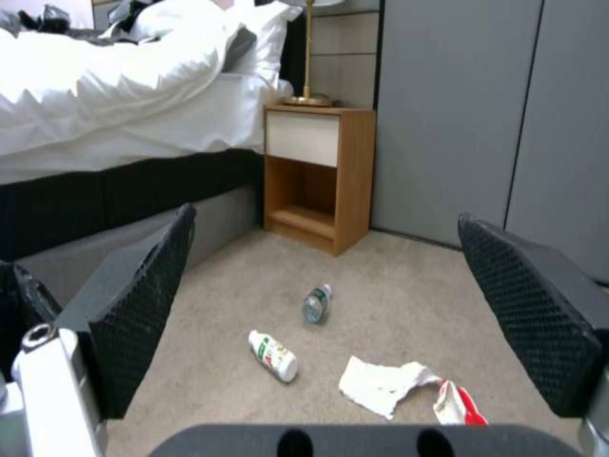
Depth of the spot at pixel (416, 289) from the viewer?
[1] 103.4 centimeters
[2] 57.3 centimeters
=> [1]
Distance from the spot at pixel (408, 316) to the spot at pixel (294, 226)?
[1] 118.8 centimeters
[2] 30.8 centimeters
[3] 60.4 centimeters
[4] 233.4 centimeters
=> [3]
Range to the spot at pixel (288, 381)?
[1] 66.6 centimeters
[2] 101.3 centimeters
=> [1]
